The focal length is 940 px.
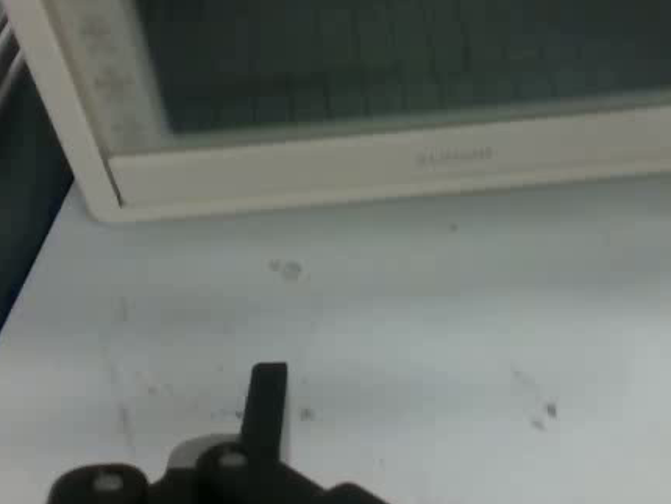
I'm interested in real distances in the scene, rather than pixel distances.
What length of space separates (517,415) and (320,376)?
4.14 inches

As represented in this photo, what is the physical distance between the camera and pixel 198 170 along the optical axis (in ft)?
1.769

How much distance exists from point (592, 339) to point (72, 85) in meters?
0.302

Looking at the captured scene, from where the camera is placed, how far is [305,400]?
50.2 cm

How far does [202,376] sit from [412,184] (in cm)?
16.4

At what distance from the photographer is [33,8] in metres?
0.417

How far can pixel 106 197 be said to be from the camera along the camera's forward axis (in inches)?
21.25

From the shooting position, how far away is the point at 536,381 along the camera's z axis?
1.644 ft

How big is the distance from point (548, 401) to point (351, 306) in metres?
0.118

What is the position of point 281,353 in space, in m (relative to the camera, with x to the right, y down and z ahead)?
(-0.029, 0.056, 0.519)

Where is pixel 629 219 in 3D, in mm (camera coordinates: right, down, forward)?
(173, -19, 557)

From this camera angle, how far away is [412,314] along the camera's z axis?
52.8 centimetres

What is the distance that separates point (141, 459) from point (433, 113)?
0.243m

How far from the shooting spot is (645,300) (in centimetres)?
52.5

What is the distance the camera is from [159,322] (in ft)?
1.755

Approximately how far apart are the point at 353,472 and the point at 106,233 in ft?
0.698

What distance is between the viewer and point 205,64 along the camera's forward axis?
0.482m

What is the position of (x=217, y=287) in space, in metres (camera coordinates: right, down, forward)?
(-0.068, 0.021, 0.545)
